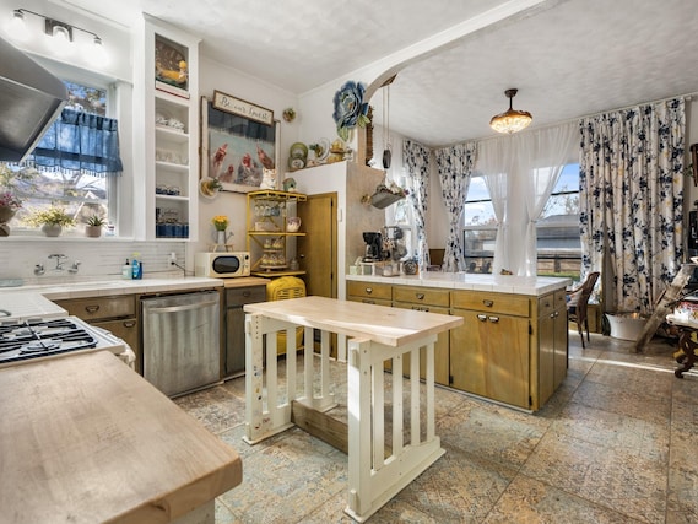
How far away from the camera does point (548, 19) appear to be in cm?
308

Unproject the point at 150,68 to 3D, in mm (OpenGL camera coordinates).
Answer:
(-1677, 1636, -3165)

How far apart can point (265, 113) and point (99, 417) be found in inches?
159

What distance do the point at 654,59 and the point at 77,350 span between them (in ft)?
16.8

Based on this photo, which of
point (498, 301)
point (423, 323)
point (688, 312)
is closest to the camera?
point (423, 323)

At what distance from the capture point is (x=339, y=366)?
3.66 metres

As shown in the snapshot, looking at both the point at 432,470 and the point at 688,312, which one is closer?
the point at 432,470

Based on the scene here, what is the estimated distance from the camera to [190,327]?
3.00m

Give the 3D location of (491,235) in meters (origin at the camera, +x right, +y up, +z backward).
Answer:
(2.41, 0.46, -6.29)

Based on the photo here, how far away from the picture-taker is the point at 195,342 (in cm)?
303

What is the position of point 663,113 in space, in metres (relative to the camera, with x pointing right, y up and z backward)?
(3.90, 1.84, -4.60)

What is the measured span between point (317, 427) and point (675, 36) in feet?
14.5

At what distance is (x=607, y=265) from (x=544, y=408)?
3.31 metres

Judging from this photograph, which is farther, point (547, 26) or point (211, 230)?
point (211, 230)

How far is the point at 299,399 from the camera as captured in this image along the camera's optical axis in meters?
2.66

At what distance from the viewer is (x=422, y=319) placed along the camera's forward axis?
198 cm

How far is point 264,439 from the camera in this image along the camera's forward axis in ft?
7.66

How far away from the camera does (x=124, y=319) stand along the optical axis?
269 centimetres

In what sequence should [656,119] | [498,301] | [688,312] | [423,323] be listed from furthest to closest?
[656,119] → [688,312] → [498,301] → [423,323]

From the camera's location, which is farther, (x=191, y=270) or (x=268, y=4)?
(x=191, y=270)

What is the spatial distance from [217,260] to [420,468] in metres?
2.47

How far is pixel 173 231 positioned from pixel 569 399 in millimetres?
3581

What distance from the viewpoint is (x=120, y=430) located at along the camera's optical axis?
678 millimetres
